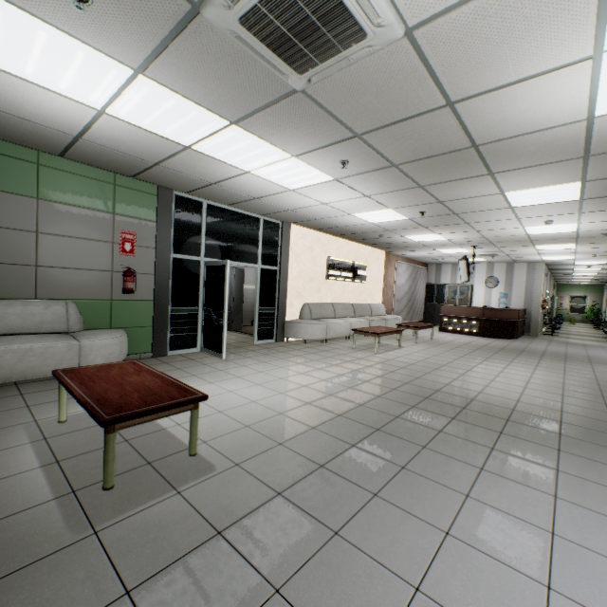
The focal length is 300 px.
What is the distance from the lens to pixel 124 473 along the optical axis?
232cm

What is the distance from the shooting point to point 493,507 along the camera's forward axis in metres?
2.17

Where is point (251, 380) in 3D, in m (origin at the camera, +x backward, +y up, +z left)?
(-4.80, -1.22, 0.82)

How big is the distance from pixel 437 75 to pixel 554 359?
858cm

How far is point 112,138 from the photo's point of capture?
3.94 meters

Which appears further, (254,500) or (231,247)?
(231,247)

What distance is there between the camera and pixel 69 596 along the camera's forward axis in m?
1.41

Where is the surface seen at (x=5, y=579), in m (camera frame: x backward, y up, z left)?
(-1.47, -1.33, 1.44)

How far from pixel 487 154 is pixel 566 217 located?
4.09m

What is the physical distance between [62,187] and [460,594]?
642 centimetres

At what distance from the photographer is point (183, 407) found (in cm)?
251

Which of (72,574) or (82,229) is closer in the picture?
(72,574)

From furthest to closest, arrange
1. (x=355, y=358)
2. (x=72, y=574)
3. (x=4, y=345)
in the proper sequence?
(x=355, y=358) → (x=4, y=345) → (x=72, y=574)

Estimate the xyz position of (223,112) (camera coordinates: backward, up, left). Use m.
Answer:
(-3.19, 2.01, 0.84)

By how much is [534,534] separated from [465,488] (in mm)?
479

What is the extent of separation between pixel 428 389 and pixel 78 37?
5.65 metres

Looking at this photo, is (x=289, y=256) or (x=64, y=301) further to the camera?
(x=289, y=256)

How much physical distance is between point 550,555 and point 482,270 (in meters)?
15.4

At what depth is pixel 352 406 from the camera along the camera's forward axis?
156 inches

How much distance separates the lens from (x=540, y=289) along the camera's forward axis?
13445 mm

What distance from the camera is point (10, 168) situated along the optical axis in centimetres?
426

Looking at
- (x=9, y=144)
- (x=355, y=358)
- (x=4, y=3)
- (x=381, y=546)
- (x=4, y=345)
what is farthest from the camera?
(x=355, y=358)

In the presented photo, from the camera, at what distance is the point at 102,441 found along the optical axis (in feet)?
9.05
